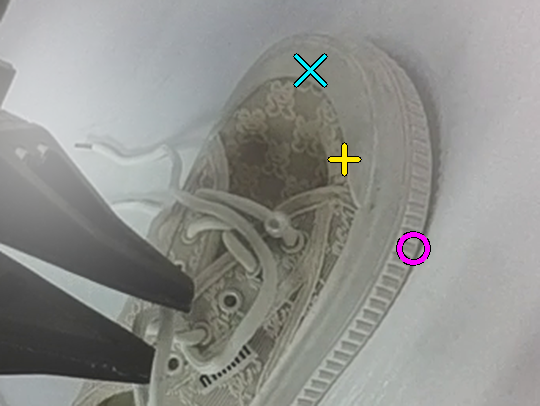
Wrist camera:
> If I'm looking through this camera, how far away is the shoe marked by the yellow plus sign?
0.194m, roughly.
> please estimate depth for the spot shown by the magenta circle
Looks like 0.212m.
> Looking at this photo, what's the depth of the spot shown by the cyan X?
Roughly 0.207m from the viewpoint.
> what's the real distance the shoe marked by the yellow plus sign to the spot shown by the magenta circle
Straight line: 0.049m.
